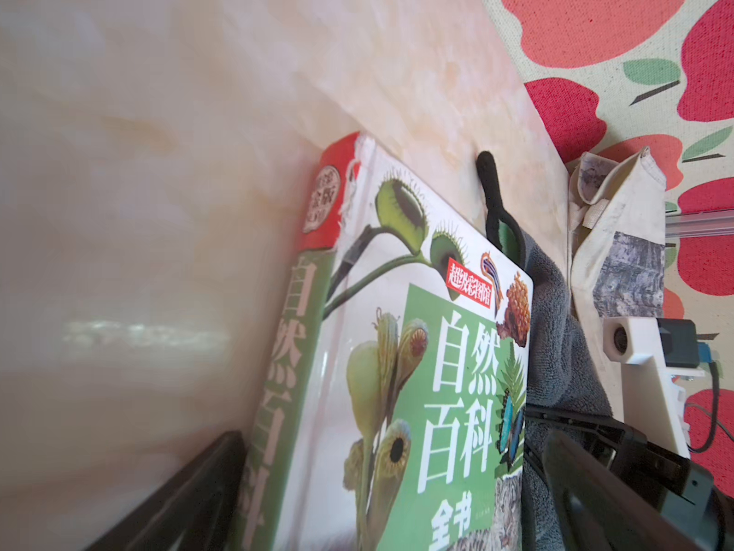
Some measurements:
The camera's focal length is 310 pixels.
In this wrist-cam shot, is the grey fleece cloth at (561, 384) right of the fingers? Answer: yes
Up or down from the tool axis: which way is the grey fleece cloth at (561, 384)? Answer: To aim directly at the grey fleece cloth at (561, 384), the end effector must shift, in its own frame, down.
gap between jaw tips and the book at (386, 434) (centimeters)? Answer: The fingertips are 1.2 centimeters from the book at (386, 434).
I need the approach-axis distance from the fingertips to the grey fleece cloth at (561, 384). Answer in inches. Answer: The grey fleece cloth at (561, 384) is 3.7 inches ahead.
